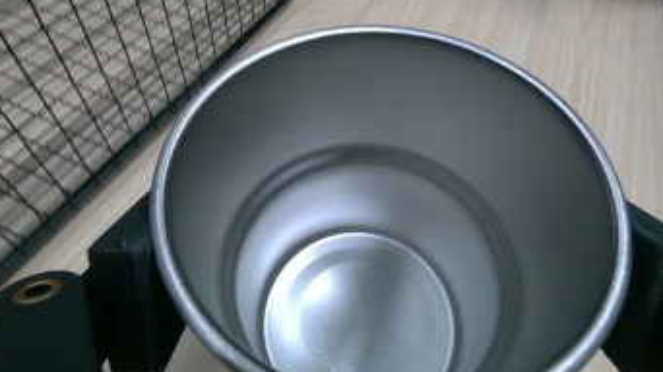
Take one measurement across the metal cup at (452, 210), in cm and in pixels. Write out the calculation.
Physical size ≈ 6.9 cm
Endpoints: (152, 210), (625, 210)
Size in pixels = 625 - 152 = 473 px
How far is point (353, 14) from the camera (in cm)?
30.1
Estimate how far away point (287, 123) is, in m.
0.091
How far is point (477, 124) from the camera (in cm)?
9.0
